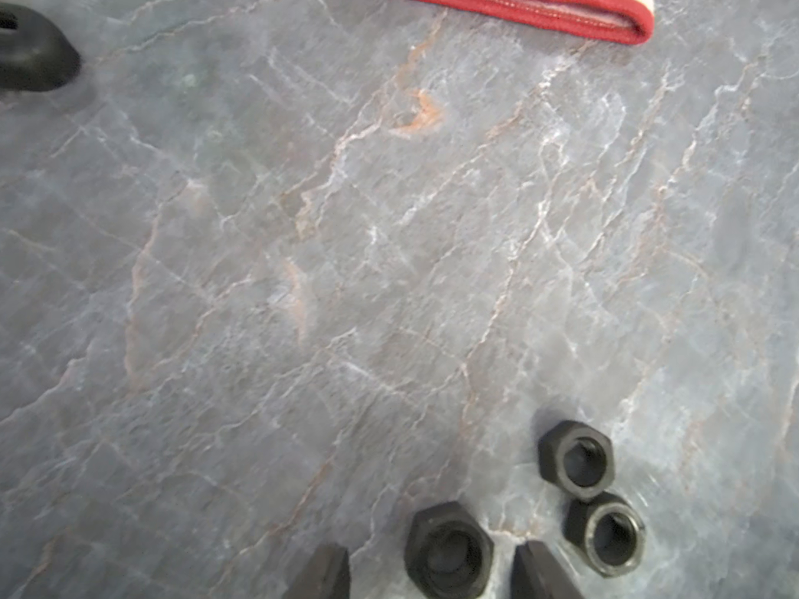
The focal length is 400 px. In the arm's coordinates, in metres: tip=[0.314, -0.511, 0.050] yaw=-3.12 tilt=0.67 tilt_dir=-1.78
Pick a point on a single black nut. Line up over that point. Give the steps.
Single black nut: at (449, 555)
Spot straight below the gripper: (411, 533)
Offset right in the picture ≈ 0.013 m
Offset up in the picture ≈ -0.008 m
Picture right, in the arm's axes = (cos(yaw), sin(yaw)) = (cos(-3.12), sin(-3.12)) = (-1.000, -0.022)
Picture up, in the arm's axes = (-sin(yaw), cos(yaw)) = (0.022, -1.000)
Move = offset right × picture right + offset up × picture up = 0.013 × (-1.000, -0.022) + (-0.008) × (0.022, -1.000) = (-0.013, 0.008) m
Goal = tip + move = (0.314, -0.511) + (-0.013, 0.008) = (0.301, -0.503) m
Distance to move = √((-0.013)² + 0.008²) = 0.015 m
Already lined up (within 0.02 m)? 0.015 < 0.02, so yes
